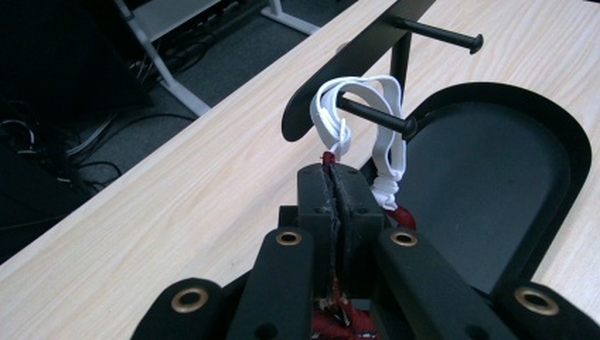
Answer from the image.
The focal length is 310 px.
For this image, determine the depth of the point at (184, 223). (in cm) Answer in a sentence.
The depth of the point at (184, 223) is 33.1 centimetres.

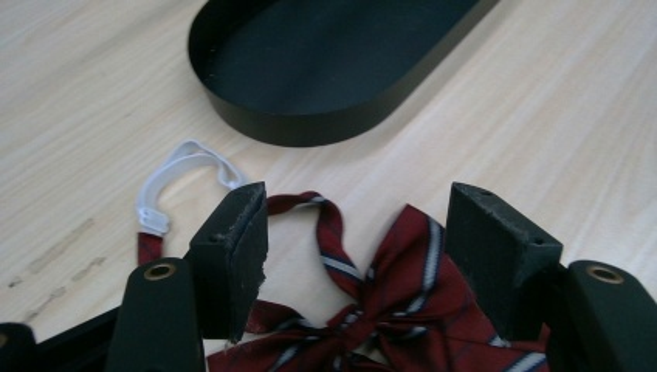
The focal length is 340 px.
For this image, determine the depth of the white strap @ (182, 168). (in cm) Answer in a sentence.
The depth of the white strap @ (182, 168) is 20.2 centimetres.

